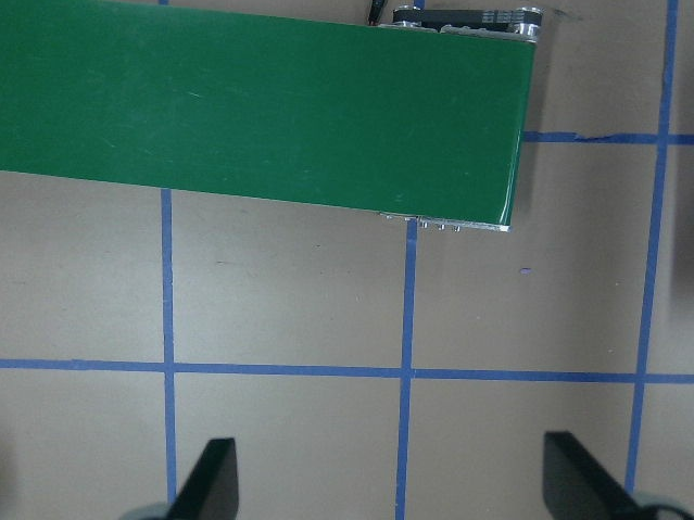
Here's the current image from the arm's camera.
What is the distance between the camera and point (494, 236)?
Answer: Roughly 0.499 m
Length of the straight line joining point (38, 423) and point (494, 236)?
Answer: Roughly 0.518 m
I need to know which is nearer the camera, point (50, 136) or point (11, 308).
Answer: Point (50, 136)
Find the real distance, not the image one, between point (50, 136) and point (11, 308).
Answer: Roughly 0.206 m
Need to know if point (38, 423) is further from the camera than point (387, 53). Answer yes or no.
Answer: Yes
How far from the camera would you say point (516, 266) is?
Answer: Roughly 0.503 m
